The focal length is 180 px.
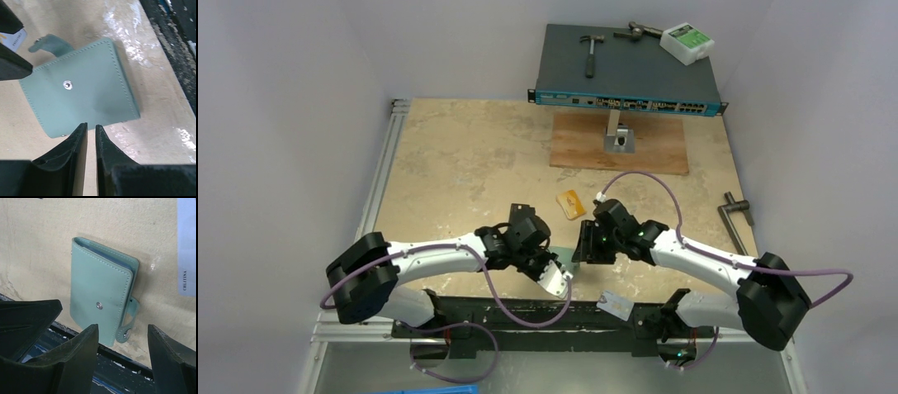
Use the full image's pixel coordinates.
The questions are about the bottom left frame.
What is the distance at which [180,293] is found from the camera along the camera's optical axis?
15.2 cm

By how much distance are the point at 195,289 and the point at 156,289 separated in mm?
36

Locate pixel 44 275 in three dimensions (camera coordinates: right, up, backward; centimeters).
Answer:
(-7.3, 2.8, -26.2)

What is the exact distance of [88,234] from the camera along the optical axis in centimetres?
18.6

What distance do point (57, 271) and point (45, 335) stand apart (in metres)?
0.146

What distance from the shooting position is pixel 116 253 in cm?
17.2

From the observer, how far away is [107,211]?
163 millimetres

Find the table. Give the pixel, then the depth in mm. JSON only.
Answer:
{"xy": [9, 239], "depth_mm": 274}

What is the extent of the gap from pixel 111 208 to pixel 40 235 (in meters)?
0.109

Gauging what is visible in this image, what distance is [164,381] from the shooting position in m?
0.081

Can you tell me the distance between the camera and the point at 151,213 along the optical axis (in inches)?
5.50

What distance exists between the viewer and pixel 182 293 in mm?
151

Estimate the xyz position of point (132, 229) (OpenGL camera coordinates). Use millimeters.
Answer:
(31, 59, -155)

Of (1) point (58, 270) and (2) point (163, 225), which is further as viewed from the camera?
(1) point (58, 270)

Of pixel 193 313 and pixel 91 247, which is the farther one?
pixel 91 247

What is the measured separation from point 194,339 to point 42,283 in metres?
0.216

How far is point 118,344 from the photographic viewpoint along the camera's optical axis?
23.4 centimetres

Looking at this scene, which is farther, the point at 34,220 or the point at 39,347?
the point at 39,347
